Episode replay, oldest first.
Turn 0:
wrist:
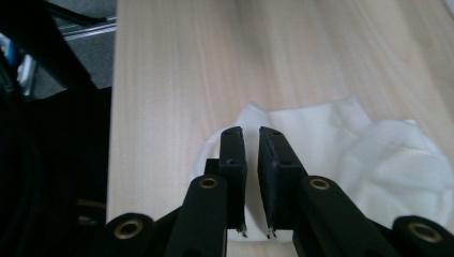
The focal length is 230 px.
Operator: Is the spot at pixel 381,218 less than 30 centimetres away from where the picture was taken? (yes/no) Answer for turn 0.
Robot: yes
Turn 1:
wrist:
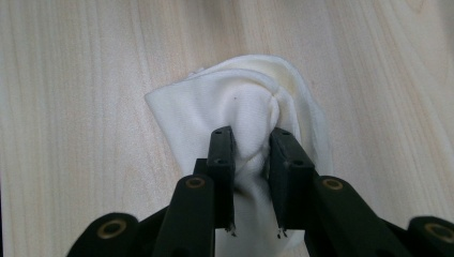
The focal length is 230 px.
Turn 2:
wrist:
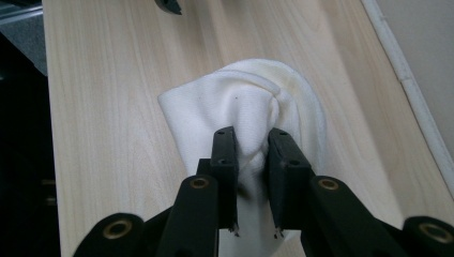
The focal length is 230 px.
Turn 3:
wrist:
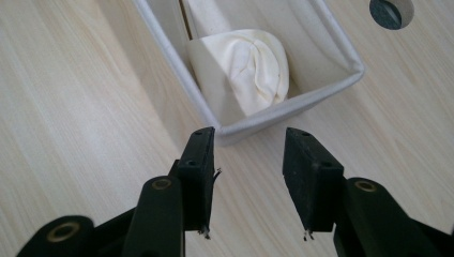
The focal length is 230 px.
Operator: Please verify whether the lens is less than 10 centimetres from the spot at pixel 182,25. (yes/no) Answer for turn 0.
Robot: no
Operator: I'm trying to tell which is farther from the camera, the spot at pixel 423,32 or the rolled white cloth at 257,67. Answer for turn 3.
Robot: spot at pixel 423,32
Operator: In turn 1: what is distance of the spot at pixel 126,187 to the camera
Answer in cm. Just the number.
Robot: 11.7
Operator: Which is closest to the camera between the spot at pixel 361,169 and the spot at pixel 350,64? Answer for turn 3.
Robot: spot at pixel 350,64
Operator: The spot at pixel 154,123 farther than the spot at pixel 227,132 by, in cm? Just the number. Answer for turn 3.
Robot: 10.4
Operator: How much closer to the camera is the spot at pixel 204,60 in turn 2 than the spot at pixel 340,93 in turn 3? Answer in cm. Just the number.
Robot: 4.6
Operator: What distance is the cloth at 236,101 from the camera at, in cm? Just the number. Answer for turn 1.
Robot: 9.8
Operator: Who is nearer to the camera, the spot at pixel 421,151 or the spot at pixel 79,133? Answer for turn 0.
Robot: spot at pixel 421,151
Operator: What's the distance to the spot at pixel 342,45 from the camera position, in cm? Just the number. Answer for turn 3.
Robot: 14.8
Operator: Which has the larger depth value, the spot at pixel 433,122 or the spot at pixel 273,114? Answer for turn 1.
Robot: spot at pixel 433,122
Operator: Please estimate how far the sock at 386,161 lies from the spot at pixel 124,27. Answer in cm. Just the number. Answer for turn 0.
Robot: 24.7
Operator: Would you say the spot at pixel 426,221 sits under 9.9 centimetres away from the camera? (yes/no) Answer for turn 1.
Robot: yes
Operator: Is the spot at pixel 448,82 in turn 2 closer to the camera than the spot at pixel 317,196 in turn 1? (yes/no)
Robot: no
